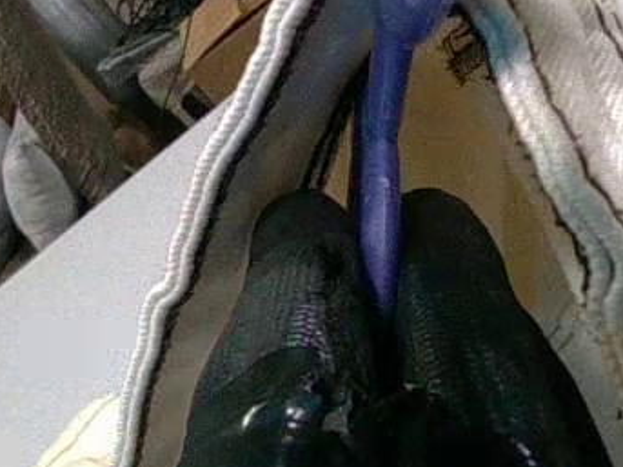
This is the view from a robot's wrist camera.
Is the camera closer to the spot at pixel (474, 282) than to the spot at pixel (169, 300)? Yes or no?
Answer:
yes
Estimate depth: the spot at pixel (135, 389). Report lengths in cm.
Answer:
11.1
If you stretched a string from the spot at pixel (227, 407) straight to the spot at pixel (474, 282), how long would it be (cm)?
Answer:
2.7
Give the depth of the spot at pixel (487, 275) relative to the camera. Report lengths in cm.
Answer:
7.6
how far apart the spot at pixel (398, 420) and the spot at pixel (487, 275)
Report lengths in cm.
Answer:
1.9
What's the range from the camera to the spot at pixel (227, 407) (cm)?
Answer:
6.5
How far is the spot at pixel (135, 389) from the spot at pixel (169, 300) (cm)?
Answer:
1.9
